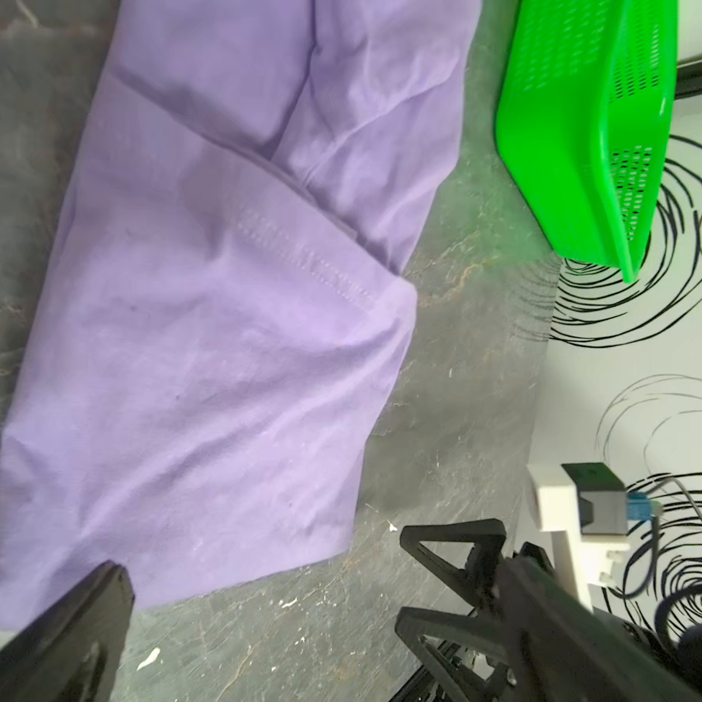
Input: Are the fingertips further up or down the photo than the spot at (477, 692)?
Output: In the photo, the fingertips appear further up.
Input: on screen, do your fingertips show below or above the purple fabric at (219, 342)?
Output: In the photo, the fingertips are below the purple fabric at (219, 342).
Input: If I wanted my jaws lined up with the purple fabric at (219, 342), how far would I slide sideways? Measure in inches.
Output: Something like 1.5 inches left.
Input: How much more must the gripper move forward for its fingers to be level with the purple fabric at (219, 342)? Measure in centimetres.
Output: That'd be 8.3 centimetres.
